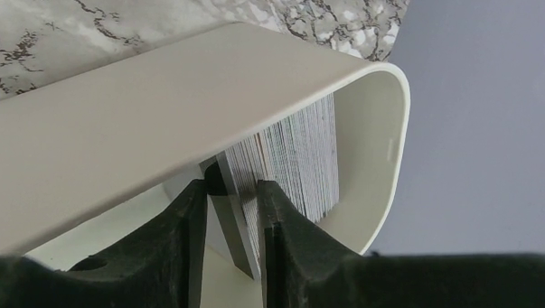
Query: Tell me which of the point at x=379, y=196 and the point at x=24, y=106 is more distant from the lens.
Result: point at x=379, y=196
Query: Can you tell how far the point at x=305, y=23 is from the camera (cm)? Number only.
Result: 21.2
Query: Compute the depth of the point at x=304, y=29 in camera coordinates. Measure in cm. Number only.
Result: 21.2
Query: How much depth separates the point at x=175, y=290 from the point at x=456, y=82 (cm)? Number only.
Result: 20.9
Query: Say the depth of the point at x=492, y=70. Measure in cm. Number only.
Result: 27.0
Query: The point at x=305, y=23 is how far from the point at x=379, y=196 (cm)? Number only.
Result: 10.0
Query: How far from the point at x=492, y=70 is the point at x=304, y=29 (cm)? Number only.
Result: 14.4
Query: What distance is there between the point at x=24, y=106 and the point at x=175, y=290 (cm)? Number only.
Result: 8.6
